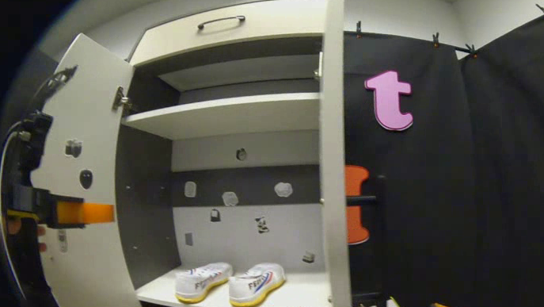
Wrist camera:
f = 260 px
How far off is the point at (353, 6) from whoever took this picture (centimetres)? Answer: The point at (353, 6) sits about 119.3 centimetres away.
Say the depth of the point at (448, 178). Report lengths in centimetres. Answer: Maybe 77.5 centimetres.
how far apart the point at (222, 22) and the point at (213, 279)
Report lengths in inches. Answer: Roughly 28.3 inches.
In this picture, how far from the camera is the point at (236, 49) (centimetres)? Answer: It's roughly 60.3 centimetres from the lens.
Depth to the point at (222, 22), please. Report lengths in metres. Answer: It's roughly 0.578 metres from the lens.
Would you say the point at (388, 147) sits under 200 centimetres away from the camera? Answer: Yes.
